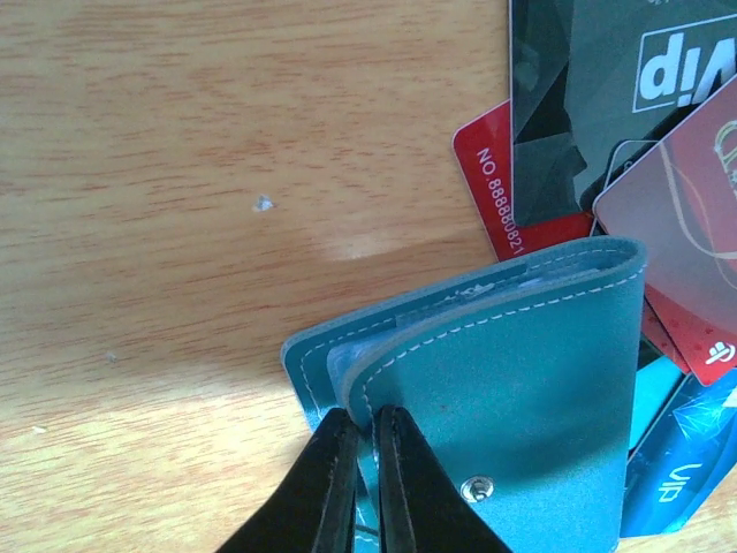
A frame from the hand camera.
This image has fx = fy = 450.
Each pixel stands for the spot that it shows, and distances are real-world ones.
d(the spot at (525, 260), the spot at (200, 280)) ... 3 inches.
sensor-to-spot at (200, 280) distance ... 3 inches.
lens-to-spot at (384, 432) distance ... 3 inches.
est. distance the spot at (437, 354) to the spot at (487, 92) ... 2 inches.
